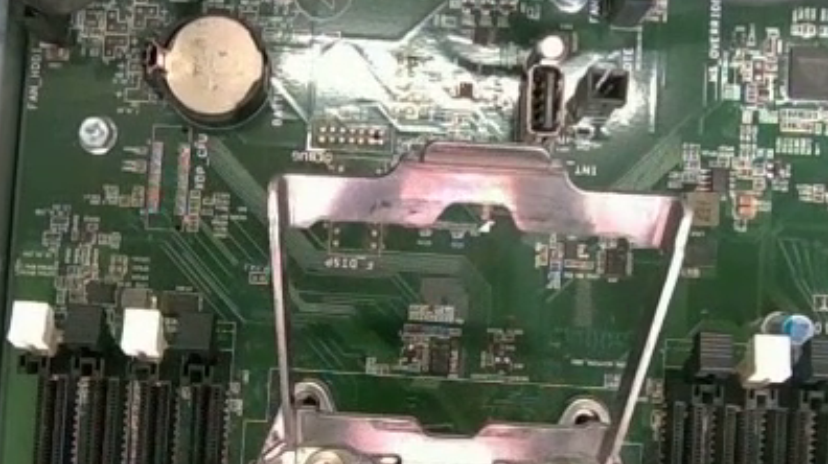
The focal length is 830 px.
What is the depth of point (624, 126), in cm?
16.9
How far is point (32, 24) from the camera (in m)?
0.164
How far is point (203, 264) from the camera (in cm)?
16.8
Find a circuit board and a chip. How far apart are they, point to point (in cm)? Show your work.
Circuit board: pixel (764, 116), depth ≈ 16.9 cm
Chip: pixel (814, 76), depth ≈ 16.9 cm
Gap across the image ≈ 1.3 cm
Depth gap = 16.9 - 16.9 = 0.0 cm
Straight-line distance = sqrt(gap across the image^2 + depth gap^2) = sqrt(1.3^2 + 0.0^2) = 1.3 cm
